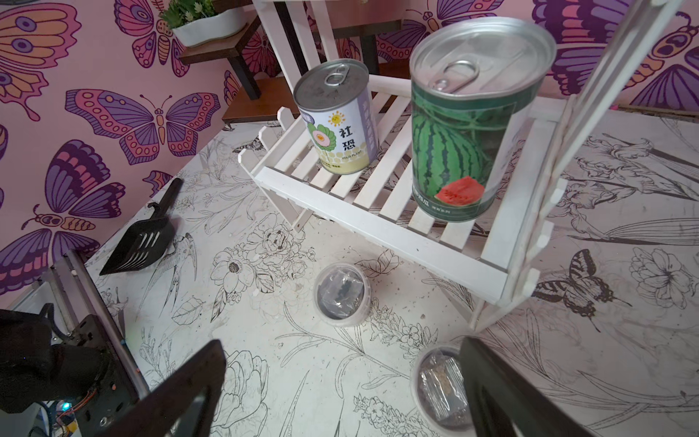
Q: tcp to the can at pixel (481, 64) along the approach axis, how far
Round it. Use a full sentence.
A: The axial distance from the jaws to the can at pixel (481, 64) is 10 centimetres.
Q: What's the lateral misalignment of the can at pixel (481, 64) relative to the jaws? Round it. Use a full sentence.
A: The left-right offset of the can at pixel (481, 64) with respect to the end effector is 8 centimetres right.
